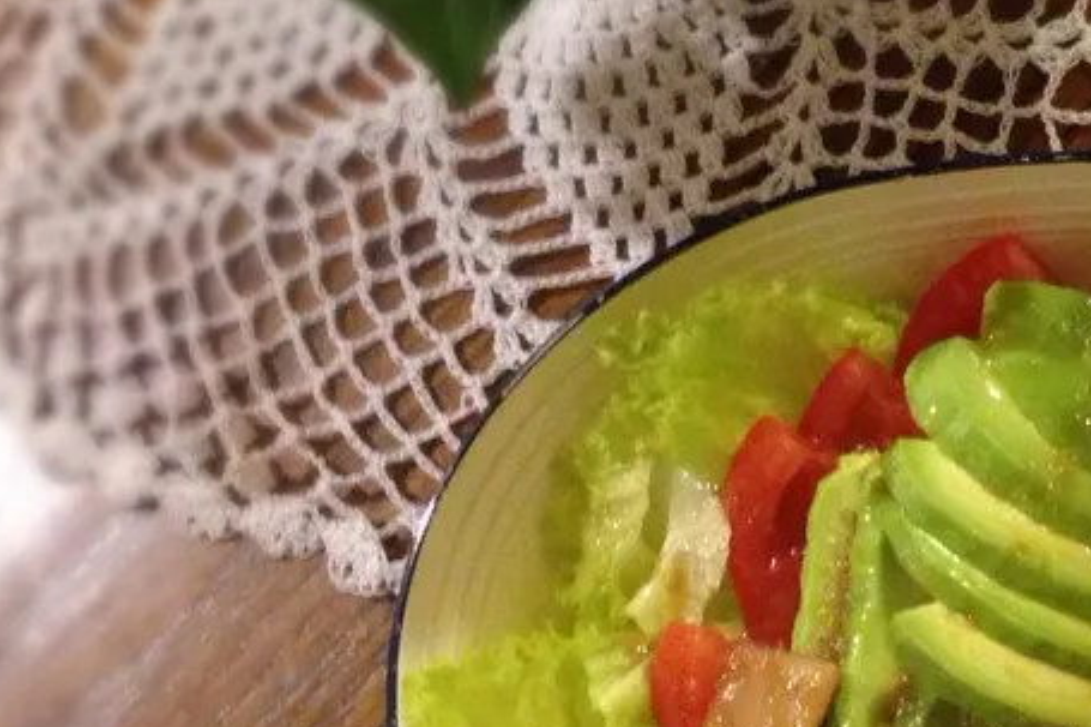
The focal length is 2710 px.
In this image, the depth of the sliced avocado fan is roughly 13.9 inches.
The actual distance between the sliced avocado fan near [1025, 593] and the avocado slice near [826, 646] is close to 1.2 inches.
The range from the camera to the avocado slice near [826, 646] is 14.4 inches.
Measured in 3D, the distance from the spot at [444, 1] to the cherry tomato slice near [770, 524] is 4.4 inches.
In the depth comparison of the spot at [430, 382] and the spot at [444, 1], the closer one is the spot at [444, 1].
